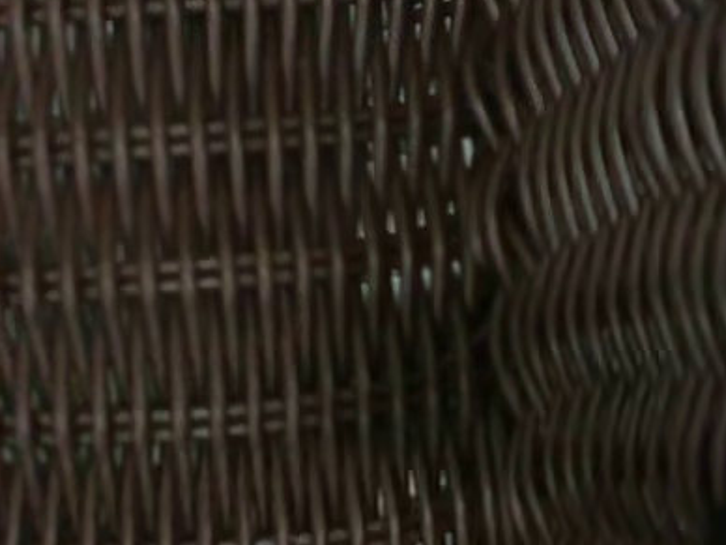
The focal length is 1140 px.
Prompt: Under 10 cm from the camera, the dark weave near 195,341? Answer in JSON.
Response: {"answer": false}

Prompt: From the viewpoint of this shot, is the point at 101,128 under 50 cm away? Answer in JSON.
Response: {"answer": true}

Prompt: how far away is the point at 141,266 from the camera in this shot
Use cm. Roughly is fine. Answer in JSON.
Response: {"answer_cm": 22}

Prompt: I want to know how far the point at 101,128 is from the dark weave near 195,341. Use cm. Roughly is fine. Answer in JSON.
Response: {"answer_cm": 4}

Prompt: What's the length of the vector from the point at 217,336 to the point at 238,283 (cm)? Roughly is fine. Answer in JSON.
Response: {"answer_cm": 1}

